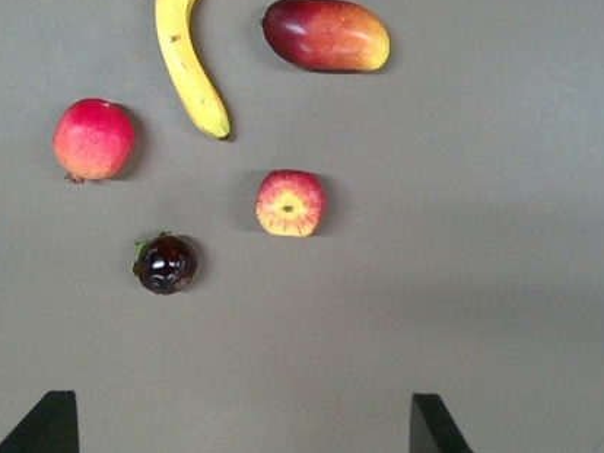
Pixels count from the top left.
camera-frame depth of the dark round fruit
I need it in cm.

56.4

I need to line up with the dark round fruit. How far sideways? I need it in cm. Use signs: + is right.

-10.3

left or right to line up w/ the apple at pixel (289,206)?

right

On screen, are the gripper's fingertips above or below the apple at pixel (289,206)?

Below

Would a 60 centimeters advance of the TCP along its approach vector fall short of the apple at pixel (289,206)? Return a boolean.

False

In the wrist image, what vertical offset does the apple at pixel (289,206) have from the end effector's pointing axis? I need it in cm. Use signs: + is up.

3.2

